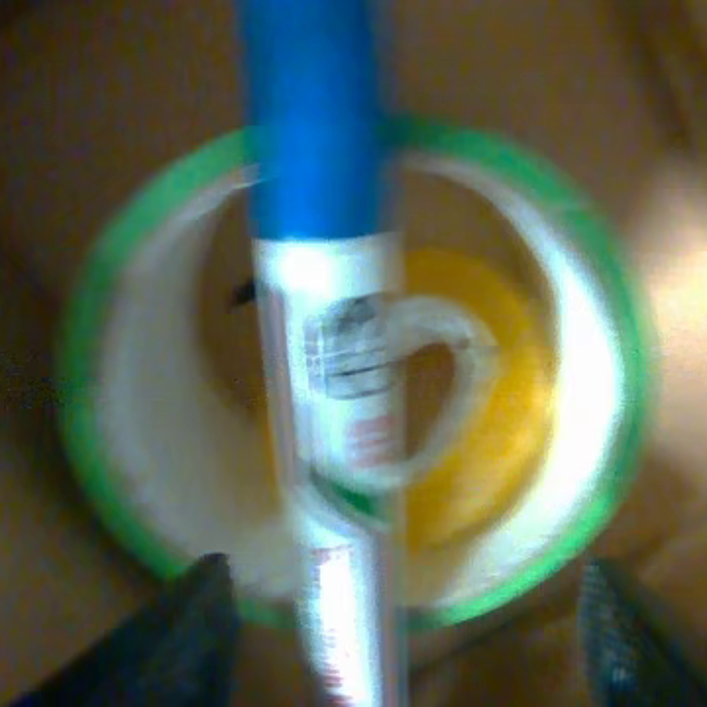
Operator: Does the tape roll at [603, 364] lie left or right of the jaws? Reply in plain English.
Robot: right
Operator: Need depth of the tape roll at [603, 364] from the camera. (Unit: cm) Reply in plain English.
Robot: It's about 11 cm away.
